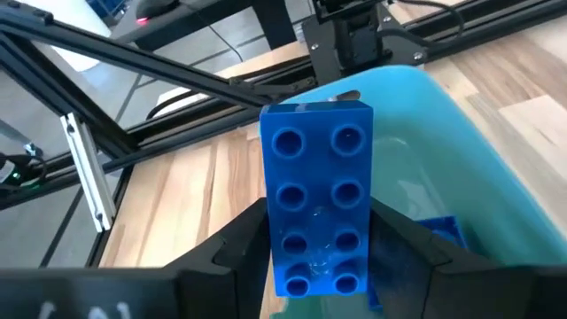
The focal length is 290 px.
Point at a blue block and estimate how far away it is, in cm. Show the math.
Pixel: (316, 210)
Edges: (315, 103), (324, 294)
Size in pixels = √((324 - 315)² + (294 - 103)²) = 191 px
Physical size ≈ 6.3 cm
Distance from the camera = focal length · physical size / size in pixels = 290 · 6.3 / 191 = 9.6 cm
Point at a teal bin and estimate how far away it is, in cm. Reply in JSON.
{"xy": [461, 133], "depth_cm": 18.4}
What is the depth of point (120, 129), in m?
0.412
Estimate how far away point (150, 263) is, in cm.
30.6
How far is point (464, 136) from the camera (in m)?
0.182
